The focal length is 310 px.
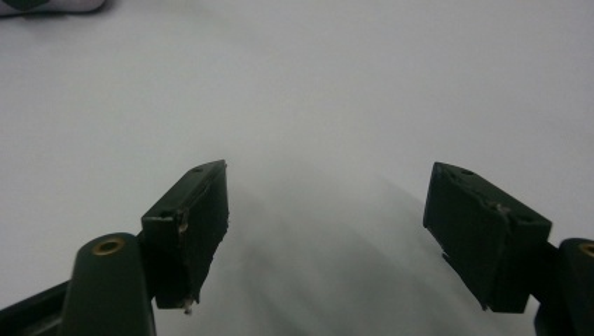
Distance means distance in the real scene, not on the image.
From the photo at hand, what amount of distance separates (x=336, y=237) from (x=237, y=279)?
45 millimetres

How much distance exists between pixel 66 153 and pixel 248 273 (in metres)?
0.111

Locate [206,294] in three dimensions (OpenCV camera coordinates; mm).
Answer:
(-34, 48, 116)

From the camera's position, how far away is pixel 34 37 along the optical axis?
0.205m

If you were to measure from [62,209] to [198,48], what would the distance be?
0.437ft

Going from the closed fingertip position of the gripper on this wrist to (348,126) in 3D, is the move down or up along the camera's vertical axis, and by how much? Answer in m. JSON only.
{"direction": "up", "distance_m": 0.030}

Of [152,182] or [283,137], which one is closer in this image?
[152,182]

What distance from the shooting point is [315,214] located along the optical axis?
13.9 cm

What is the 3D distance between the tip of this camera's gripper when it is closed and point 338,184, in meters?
0.039

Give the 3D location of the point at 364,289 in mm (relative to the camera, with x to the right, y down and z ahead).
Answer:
(27, 48, 120)

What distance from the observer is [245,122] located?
171mm

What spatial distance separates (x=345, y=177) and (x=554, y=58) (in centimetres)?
20.8

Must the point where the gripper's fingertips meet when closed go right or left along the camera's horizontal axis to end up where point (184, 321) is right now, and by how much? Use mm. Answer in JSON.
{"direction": "left", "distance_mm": 49}

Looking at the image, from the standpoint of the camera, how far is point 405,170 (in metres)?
0.157

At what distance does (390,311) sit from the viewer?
0.115 m

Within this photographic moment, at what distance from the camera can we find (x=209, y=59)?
204 mm

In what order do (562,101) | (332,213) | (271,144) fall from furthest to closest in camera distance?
(562,101)
(271,144)
(332,213)

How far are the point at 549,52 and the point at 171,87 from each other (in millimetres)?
280

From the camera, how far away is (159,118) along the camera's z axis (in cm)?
16.8

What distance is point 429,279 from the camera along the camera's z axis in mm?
124

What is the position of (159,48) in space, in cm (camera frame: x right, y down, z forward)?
(-9.3, -8.1, 20.6)

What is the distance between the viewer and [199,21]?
0.764 ft

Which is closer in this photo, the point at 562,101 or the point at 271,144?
the point at 271,144

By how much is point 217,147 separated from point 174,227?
97mm

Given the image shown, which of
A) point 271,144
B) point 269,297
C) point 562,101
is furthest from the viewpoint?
point 562,101

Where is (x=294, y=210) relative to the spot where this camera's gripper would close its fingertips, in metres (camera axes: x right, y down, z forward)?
(-0.010, 0.013, 0.027)

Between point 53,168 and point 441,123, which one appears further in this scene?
point 441,123
